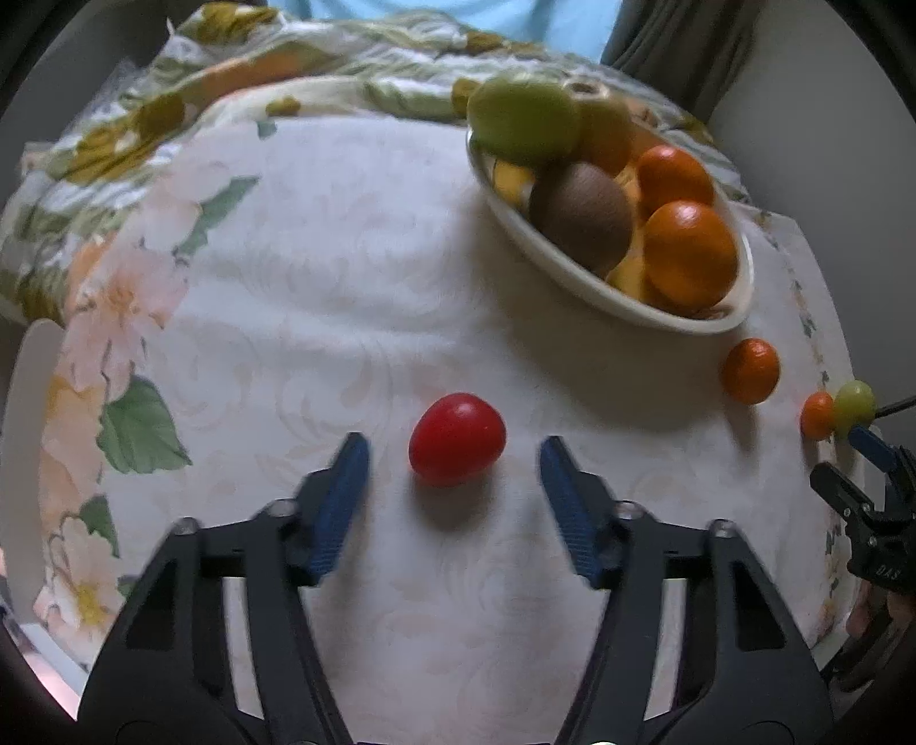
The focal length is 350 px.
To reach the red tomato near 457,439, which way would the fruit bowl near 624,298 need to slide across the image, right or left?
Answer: Left.
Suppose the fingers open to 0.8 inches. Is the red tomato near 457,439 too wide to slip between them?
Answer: Yes.
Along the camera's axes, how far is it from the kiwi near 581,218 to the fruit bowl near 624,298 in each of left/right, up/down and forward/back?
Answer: 0.6 inches right, 1.4 inches down, 0.3 inches back.
